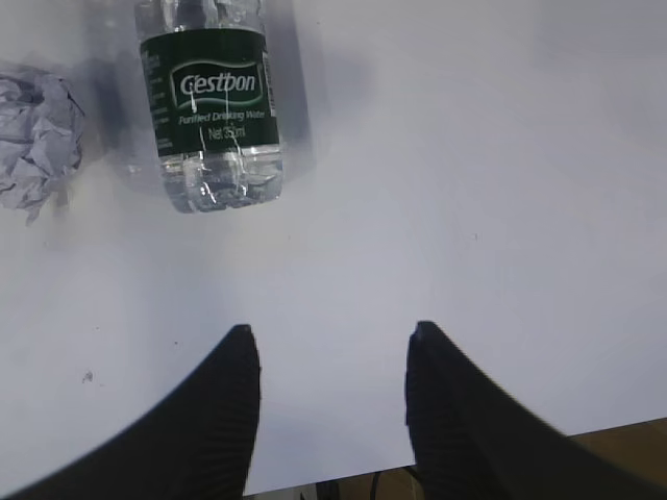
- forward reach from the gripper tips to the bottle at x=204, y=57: 14.5 centimeters
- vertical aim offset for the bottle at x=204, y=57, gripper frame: up by 4.8 centimeters
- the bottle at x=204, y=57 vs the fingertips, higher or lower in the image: higher
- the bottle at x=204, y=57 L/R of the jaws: left
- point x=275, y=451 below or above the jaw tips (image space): below
